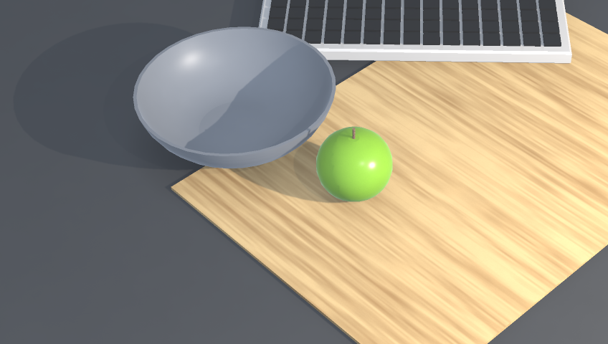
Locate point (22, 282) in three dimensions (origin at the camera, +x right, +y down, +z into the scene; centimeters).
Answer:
(-22.6, 8.8, 93.0)

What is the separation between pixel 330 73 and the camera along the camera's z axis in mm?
1024

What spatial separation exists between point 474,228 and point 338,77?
0.232 meters

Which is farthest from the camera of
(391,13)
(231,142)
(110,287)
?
(391,13)

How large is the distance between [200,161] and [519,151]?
279mm

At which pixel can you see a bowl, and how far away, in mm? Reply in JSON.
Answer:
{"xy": [234, 96], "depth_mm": 1077}

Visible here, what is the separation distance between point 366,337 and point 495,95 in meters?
0.306

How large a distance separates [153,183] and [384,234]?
0.210m

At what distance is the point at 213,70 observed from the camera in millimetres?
1082

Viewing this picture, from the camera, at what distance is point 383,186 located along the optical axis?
0.958 metres

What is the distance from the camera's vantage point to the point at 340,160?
93.9cm

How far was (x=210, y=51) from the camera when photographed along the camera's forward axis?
108.1 cm

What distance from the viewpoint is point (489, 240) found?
0.939 m

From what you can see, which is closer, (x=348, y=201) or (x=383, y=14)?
(x=348, y=201)

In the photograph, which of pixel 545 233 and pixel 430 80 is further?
pixel 430 80

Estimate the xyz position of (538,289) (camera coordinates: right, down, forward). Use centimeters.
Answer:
(18.2, 9.2, 89.9)

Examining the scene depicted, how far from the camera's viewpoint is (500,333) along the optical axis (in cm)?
87.3

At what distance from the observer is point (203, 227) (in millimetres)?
966
